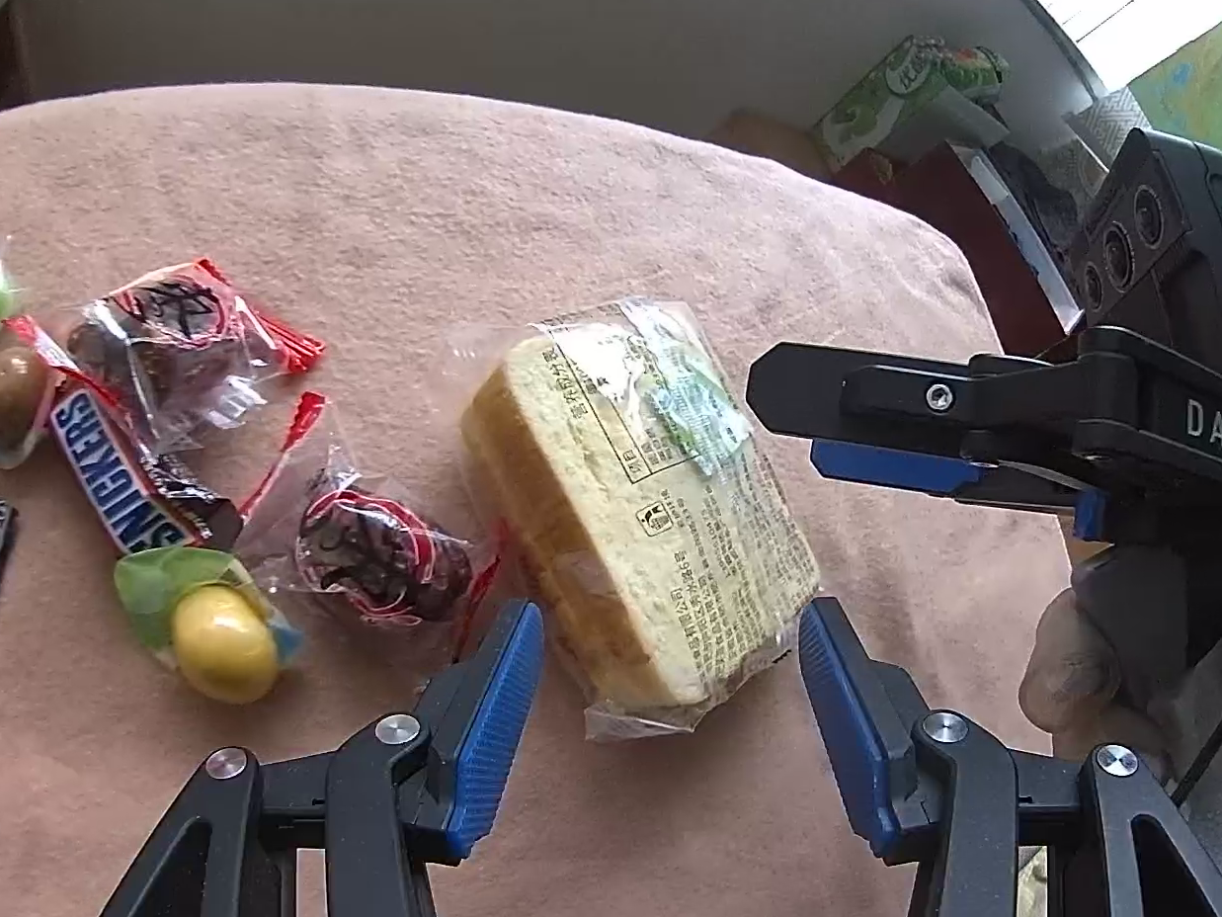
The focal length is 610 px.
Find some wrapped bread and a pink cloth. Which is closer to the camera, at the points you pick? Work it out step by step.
Wrapped bread: at (644, 500), depth: about 14.8 cm
Pink cloth: at (486, 194), depth: about 20.1 cm
Depths: 14.8 < 20.1
Closer: wrapped bread
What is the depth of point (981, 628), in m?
0.26
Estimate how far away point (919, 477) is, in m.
0.13
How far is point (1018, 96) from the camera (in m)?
0.77
